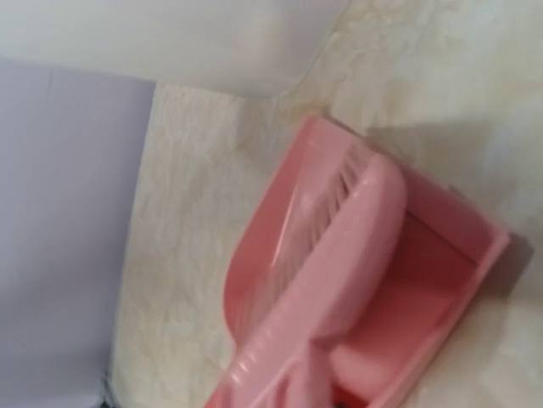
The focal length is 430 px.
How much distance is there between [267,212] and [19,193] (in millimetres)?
574

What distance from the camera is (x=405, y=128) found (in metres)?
0.189

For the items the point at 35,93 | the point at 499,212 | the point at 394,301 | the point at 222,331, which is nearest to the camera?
the point at 499,212

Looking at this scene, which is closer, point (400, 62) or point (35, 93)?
point (400, 62)

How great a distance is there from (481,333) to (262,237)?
5.57 inches

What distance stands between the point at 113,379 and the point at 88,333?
0.304 feet

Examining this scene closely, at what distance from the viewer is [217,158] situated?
1.289 ft

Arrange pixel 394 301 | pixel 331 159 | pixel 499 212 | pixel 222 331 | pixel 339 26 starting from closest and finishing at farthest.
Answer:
pixel 499 212 < pixel 394 301 < pixel 331 159 < pixel 339 26 < pixel 222 331

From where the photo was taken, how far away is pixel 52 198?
679mm

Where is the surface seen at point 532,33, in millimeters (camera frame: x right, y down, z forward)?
(96, -62, 136)

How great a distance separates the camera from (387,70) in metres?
0.206

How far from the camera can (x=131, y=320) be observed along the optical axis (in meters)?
0.605

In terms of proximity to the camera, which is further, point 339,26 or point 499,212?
point 339,26

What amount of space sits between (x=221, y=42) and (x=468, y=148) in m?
0.150

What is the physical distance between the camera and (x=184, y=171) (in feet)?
1.576

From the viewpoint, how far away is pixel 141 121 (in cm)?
74.9

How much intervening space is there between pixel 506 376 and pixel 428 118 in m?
0.106

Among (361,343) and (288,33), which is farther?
(288,33)

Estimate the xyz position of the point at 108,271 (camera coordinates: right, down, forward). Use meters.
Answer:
(-0.276, 0.116, 0.720)

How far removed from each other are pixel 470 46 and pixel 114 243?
2.219ft

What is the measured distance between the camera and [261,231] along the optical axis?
0.829 ft

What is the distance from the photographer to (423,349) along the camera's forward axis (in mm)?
150

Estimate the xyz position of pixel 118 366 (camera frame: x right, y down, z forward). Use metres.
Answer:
(-0.236, 0.257, 0.642)
